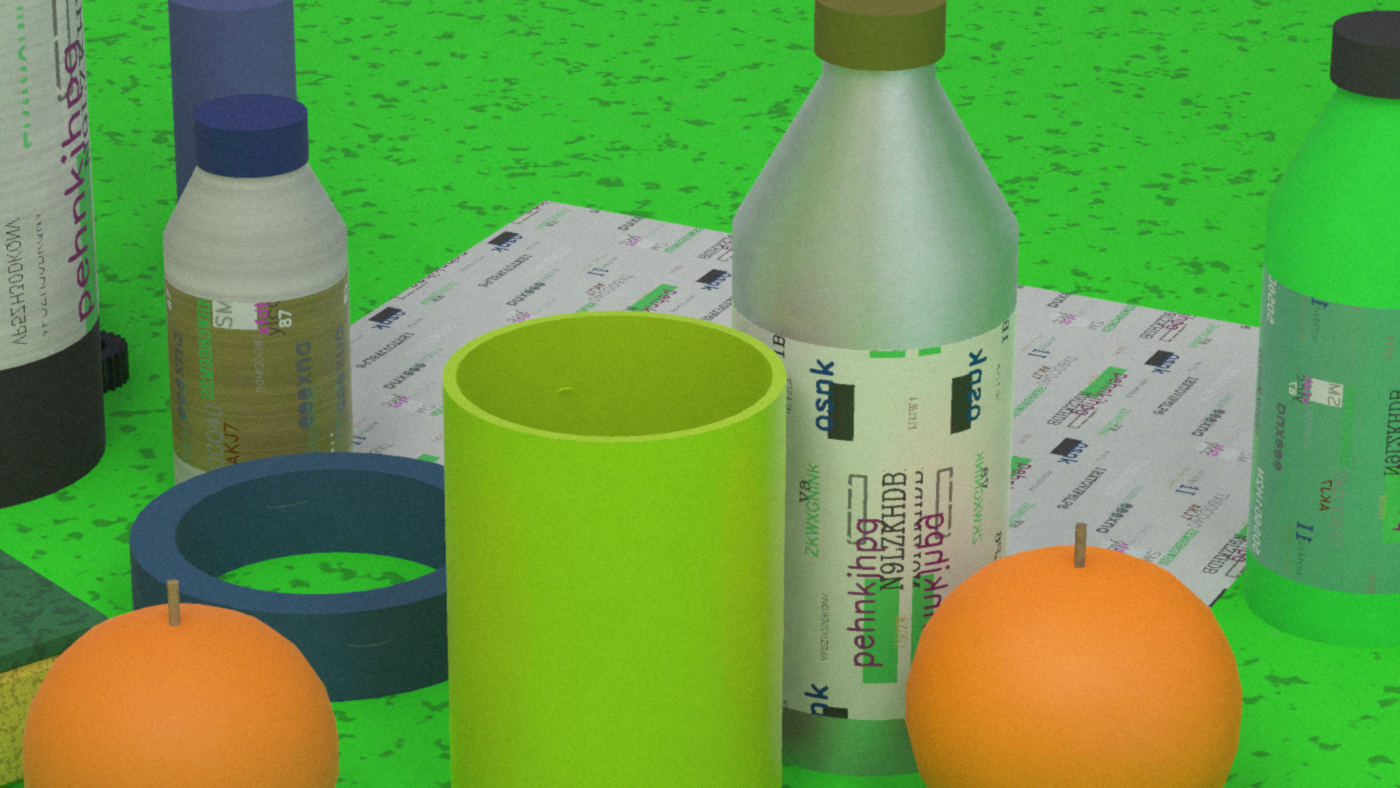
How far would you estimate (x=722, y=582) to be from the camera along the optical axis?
0.915 meters

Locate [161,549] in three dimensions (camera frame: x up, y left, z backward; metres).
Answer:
(-0.039, 0.135, -1.044)

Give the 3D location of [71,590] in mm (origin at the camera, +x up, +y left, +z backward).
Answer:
(-51, 162, -1078)

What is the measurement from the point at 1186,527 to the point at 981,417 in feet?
0.562

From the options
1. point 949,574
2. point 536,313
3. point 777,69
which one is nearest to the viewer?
point 949,574

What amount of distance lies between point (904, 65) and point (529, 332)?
106mm

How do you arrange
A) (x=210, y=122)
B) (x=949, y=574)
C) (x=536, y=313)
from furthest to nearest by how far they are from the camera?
(x=536, y=313)
(x=210, y=122)
(x=949, y=574)

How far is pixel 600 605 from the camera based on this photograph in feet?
2.978

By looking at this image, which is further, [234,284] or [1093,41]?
[1093,41]

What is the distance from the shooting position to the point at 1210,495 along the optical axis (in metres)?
1.136

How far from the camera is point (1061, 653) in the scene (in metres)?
0.909

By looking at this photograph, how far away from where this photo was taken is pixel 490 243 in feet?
4.307

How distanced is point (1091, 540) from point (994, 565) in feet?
0.564

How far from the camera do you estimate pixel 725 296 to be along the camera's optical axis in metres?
1.271

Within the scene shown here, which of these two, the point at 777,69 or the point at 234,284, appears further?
the point at 777,69

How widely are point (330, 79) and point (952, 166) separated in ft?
1.815

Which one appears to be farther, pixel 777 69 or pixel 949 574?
pixel 777 69

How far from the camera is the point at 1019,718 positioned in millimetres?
908

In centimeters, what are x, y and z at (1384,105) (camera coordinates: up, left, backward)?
(7.0, -16.6, -101.1)

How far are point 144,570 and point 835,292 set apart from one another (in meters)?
0.204

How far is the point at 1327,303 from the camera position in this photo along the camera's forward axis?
3.344ft

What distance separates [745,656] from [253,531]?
0.207 metres

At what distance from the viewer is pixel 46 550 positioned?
1100 millimetres
